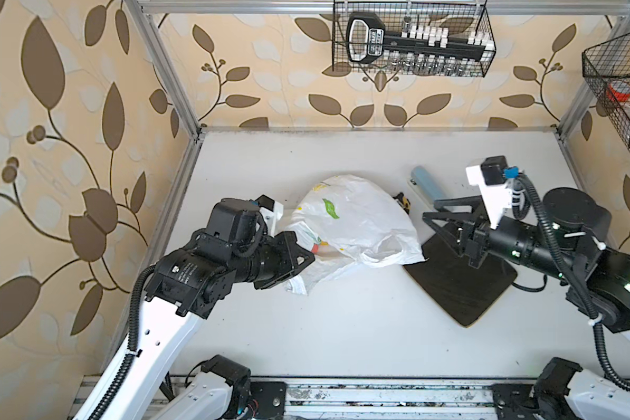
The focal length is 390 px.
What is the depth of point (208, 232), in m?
0.53
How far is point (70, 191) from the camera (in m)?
0.74
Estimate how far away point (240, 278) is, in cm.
56.3
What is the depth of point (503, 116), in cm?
122.0
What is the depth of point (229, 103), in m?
1.19
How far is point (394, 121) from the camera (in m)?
1.24
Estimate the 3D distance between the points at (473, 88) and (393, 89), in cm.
23.1
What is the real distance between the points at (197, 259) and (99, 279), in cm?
49.9
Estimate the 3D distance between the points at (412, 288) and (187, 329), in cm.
56.1
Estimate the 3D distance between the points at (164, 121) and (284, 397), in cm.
80.8
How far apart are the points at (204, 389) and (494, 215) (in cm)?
52.0
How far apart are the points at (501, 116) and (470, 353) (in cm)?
72.0
